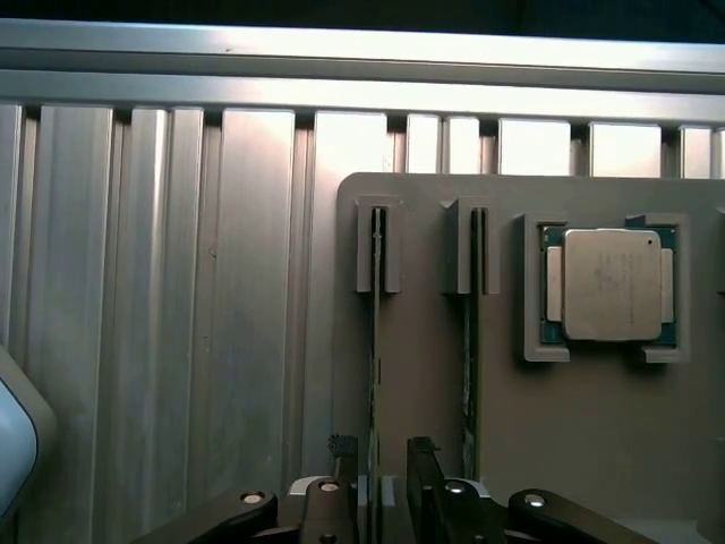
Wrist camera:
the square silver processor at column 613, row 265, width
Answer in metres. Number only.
0.038
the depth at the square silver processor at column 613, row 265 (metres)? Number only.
0.168
